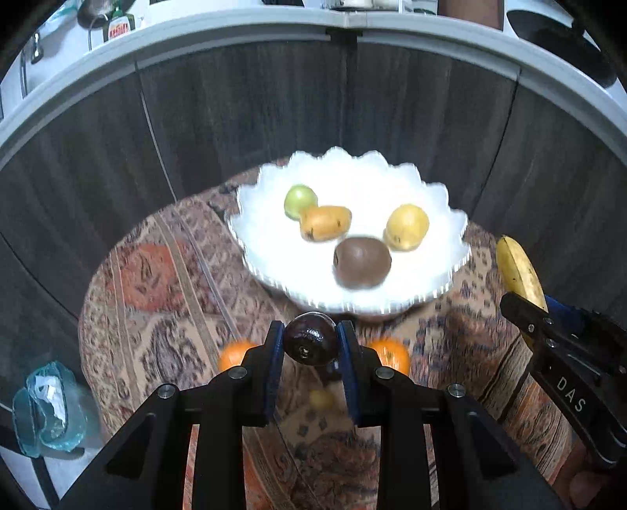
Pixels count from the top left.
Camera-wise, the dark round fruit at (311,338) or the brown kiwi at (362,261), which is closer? The dark round fruit.
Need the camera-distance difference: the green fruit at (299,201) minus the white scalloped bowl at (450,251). 6.2 cm.
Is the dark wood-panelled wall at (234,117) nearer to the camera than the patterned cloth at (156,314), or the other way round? The patterned cloth.
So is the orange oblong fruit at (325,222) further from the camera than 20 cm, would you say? Yes.
